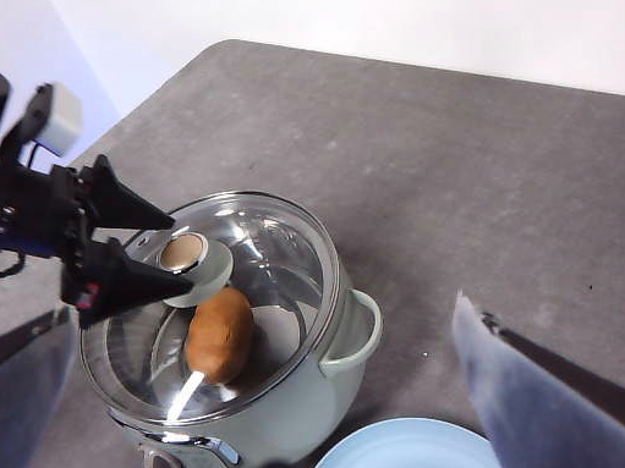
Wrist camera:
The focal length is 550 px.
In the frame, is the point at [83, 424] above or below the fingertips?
below
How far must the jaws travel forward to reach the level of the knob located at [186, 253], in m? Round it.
around 0.30 m
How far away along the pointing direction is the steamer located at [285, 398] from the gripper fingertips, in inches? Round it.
around 9 in
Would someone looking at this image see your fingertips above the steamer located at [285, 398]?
yes
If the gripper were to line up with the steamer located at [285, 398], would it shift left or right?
right
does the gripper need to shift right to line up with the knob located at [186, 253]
no
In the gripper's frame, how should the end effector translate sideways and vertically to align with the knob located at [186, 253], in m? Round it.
0.07 m left, 0.12 m down
